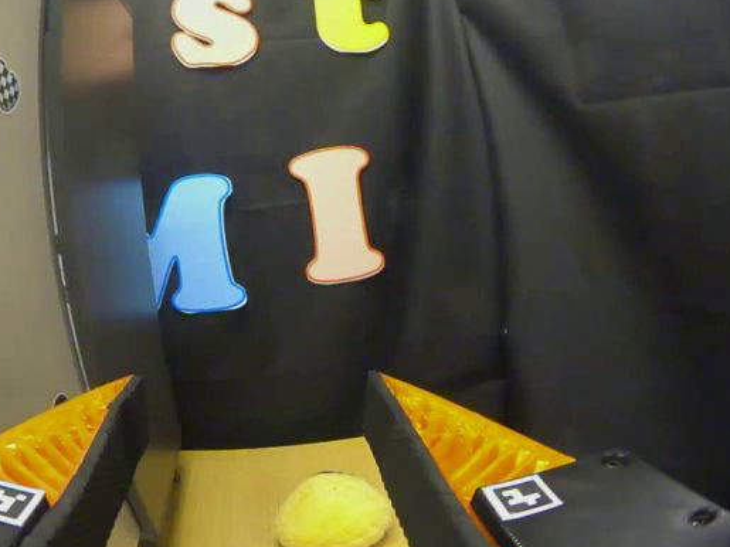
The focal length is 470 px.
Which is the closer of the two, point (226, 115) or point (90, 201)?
point (90, 201)
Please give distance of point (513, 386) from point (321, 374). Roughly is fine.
406 mm
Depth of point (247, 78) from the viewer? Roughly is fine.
818 mm
